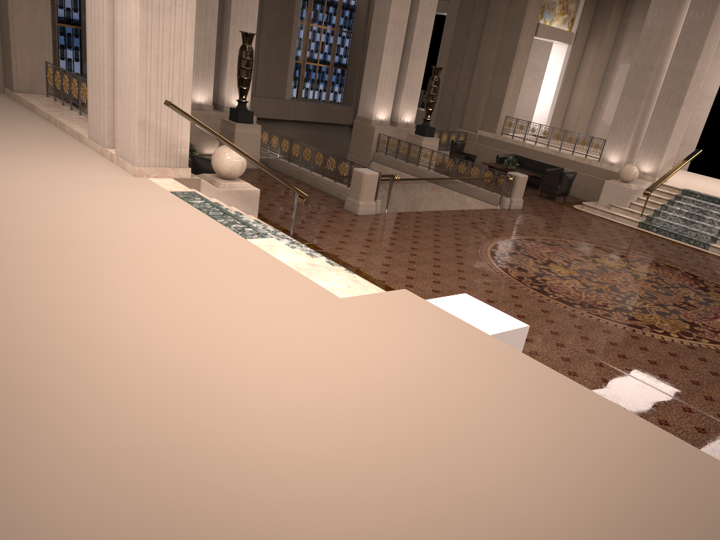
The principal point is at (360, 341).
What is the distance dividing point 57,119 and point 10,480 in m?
8.81

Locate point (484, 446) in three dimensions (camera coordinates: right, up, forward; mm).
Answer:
(707, -599, 3530)

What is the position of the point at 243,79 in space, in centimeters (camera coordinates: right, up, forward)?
(-253, 570, 1347)

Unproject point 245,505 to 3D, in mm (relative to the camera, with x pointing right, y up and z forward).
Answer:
(-513, -735, 2762)

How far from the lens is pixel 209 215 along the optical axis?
267 inches

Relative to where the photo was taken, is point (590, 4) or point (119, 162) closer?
point (119, 162)

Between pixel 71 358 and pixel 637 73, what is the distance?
17487 millimetres

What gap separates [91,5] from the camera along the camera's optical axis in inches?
315

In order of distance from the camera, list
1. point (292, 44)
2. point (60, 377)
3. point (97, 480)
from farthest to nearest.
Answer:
point (292, 44) → point (60, 377) → point (97, 480)

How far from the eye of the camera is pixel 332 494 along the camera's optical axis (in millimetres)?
2930

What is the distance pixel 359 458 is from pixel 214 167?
670 centimetres

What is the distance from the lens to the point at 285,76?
23.0m

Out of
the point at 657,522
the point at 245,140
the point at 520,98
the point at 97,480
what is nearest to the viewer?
the point at 97,480

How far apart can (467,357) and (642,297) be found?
6.83 metres

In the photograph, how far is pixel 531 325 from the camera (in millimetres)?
8158

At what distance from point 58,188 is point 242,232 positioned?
215cm

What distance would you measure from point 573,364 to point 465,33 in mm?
17299

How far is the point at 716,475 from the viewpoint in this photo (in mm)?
3663

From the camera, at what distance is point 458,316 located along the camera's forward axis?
5.74 m

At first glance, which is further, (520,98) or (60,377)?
(520,98)

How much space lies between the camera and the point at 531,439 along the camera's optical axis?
368 centimetres

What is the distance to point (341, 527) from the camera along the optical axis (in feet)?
8.99

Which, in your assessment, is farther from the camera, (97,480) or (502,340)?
(502,340)
